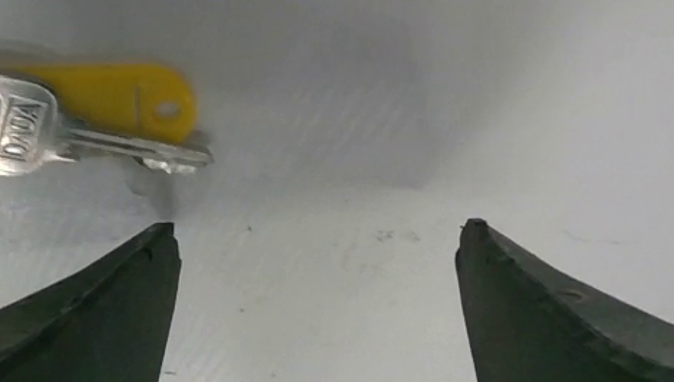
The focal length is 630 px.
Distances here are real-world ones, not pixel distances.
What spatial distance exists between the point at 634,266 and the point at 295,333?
0.146m

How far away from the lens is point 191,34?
13.4 cm

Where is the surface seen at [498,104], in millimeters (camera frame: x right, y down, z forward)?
(45, -24, 175)

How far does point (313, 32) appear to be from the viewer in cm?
14.1

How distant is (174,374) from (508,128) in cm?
14.7

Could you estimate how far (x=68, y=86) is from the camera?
132mm

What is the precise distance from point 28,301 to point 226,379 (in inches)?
6.31

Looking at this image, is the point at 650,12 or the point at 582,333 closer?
the point at 582,333

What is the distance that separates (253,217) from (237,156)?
25 millimetres

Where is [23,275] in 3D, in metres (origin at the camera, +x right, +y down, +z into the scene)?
(-0.088, 0.024, 0.174)

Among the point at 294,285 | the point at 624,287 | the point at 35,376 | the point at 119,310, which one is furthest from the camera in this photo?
the point at 624,287

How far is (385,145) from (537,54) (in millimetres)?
47

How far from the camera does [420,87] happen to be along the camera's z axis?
0.533ft

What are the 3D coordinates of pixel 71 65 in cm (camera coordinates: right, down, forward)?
(-5.7, -2.7, 13.1)

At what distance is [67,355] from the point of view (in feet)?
0.269

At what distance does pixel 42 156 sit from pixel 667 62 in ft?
0.561

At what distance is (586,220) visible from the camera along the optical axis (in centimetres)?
23.1

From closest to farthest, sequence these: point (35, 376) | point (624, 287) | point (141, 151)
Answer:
point (35, 376) < point (141, 151) < point (624, 287)

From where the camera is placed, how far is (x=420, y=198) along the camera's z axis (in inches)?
7.72

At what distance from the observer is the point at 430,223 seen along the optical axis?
20.6 cm

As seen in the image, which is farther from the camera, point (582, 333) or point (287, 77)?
point (287, 77)

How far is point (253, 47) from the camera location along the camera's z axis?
0.140 m

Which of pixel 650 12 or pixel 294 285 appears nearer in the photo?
pixel 650 12
